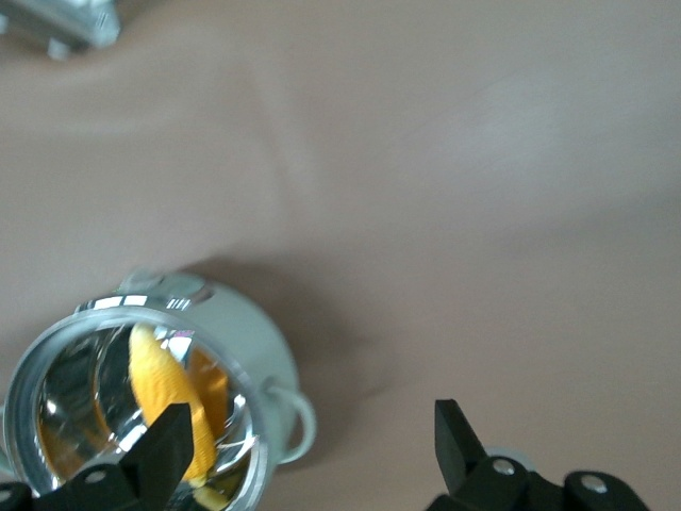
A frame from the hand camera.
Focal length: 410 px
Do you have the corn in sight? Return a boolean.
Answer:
True
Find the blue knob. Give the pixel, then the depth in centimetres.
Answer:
The camera can't see the blue knob from here.
